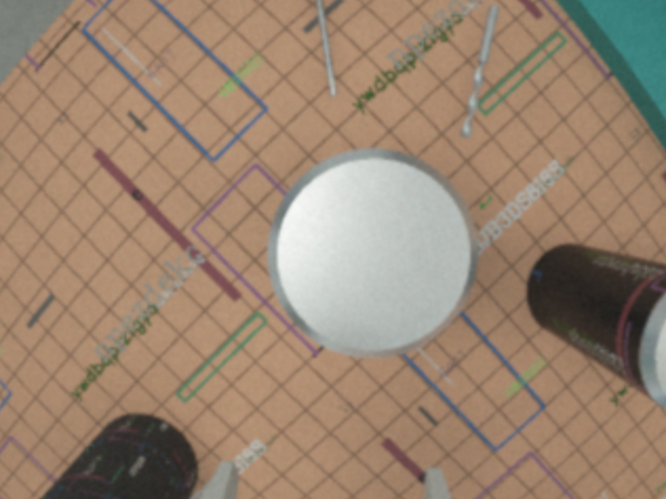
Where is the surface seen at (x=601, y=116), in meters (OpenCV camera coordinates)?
(0.153, -0.079, 0.297)

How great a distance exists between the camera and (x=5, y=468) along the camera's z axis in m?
0.313

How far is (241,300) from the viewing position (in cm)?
30.5

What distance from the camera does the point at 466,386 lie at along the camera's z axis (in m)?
0.310

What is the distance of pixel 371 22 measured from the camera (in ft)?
0.957

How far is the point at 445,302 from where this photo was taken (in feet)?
0.637

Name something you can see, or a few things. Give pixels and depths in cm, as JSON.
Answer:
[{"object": "can", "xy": [371, 253], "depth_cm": 19.2}]

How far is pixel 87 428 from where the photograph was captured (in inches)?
12.23

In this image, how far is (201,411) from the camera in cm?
31.0

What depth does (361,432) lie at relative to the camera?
0.312m
